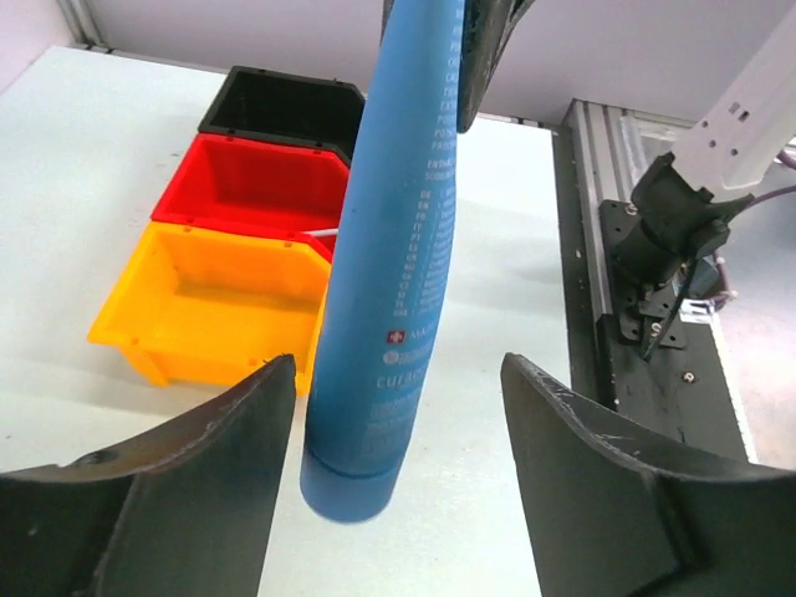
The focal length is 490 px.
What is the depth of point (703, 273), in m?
0.53
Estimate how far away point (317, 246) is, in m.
0.43
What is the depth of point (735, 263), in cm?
57.7
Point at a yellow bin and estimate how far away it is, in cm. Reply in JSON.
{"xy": [205, 304], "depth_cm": 46.5}
